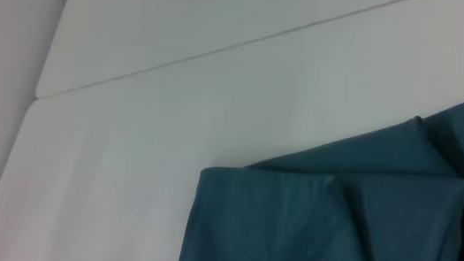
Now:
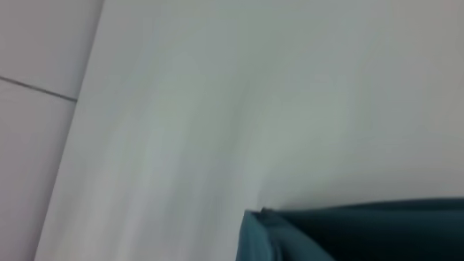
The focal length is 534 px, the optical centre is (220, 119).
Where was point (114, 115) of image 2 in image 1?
[25, 218]
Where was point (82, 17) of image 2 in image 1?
[7, 129]
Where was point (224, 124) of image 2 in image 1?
[112, 227]
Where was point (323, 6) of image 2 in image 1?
[187, 138]
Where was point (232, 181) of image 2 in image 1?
out of view
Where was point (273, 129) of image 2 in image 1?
[146, 232]
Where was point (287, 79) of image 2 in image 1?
[160, 192]
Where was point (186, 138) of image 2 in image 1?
[82, 239]
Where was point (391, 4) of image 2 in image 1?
[227, 142]
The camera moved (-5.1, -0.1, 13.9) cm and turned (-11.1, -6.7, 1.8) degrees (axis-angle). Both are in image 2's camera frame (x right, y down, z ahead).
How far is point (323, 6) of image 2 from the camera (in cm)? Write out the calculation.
In image 1: (187, 138)
Lens distortion: small
With the camera's turn undone = (187, 138) rotated by (11.1, 6.7, -1.8) degrees = (249, 34)
Disparity in x = 249 - 323 = -74 px
Pixels from centre = 249 - 220 = 29 px
Depth = (focal length * move right - pixels from centre * move ahead) / disparity = (534 * (-5.1) - 29 * 13.9) / (-74) = (-2723.4 - 403.1) / (-74) = -3126.5 / (-74) = 42.2 cm
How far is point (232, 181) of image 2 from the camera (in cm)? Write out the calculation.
In image 1: out of view, so can't triangulate
Depth by eye ~ 45.7 cm
